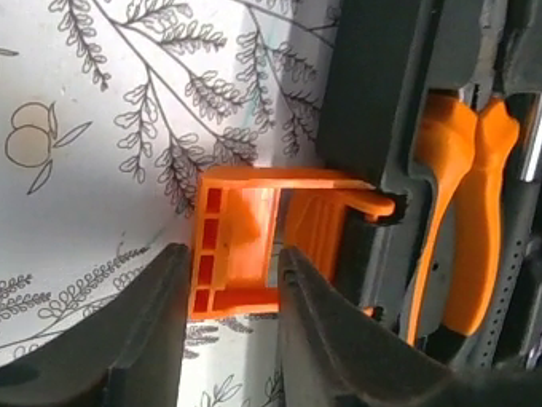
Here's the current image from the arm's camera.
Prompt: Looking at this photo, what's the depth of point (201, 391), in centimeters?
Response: Point (201, 391) has a depth from the camera of 17.8 cm.

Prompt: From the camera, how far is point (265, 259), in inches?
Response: Looking through the camera, point (265, 259) is about 6.4 in away.

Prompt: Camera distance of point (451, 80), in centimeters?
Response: Along the camera's viewing axis, point (451, 80) is 15.7 cm out.

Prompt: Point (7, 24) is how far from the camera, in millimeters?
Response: The camera is separated from point (7, 24) by 113 mm.

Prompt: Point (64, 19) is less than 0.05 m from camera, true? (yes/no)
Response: No.

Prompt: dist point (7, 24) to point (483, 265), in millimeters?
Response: The direct distance between point (7, 24) and point (483, 265) works out to 157 mm.

